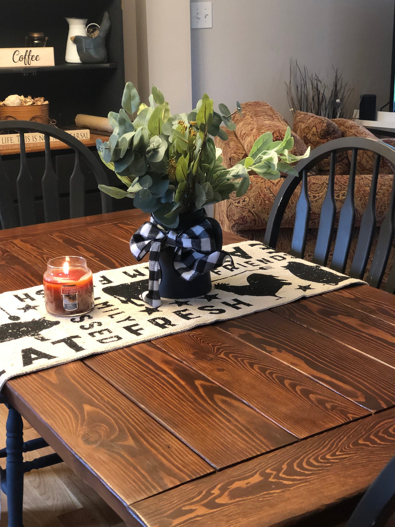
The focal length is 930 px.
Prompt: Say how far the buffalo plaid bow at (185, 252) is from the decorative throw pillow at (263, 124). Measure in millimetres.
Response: 1650 millimetres.

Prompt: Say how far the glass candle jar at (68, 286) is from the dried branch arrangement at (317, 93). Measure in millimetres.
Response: 2908 millimetres.

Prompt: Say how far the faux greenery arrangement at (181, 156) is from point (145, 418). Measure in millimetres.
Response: 498 millimetres.

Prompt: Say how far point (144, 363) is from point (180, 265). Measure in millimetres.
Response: 242 millimetres.

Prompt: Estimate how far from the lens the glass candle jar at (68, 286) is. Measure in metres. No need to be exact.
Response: 1.72 metres.

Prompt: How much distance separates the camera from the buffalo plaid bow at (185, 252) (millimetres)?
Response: 1786 millimetres.

